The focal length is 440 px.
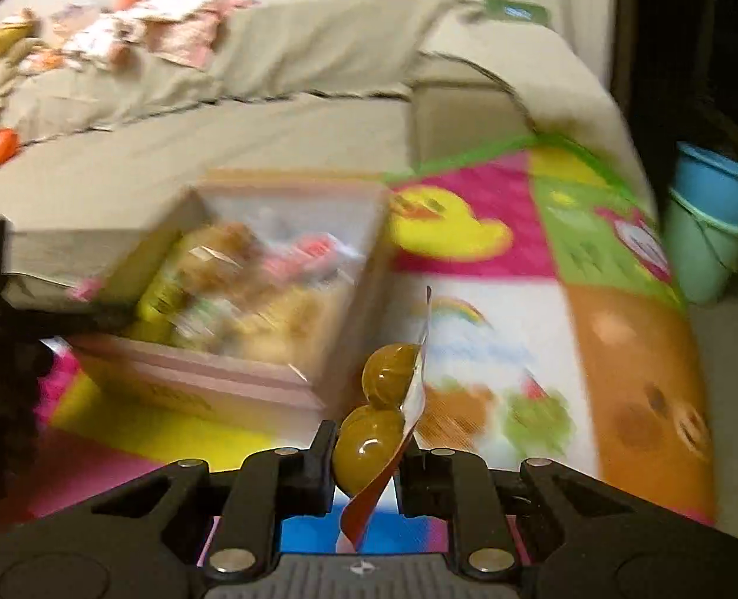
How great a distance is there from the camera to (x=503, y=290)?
0.35 meters

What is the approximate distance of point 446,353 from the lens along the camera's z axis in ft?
1.00

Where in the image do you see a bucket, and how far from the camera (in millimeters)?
(713, 225), 879 millimeters

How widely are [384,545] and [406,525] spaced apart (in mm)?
17

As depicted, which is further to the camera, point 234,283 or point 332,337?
point 234,283

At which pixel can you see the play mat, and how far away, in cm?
(503,343), 30.5 cm

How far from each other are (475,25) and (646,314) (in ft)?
2.22

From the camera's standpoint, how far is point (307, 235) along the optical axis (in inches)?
15.63

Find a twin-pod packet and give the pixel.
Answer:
[386, 401]

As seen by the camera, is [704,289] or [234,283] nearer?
[234,283]

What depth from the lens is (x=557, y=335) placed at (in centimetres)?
30.5

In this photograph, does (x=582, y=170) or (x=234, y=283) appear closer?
(x=234, y=283)

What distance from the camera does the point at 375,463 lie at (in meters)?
0.10

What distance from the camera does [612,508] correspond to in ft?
0.22

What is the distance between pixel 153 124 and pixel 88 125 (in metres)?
0.48

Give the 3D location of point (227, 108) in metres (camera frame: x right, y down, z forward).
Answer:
(-0.367, -0.507, 1.039)

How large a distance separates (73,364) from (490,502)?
370 millimetres

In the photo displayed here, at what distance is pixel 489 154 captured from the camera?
19.17 inches

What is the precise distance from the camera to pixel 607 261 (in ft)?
1.20

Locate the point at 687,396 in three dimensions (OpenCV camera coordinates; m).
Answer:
(0.239, 0.068, 0.260)
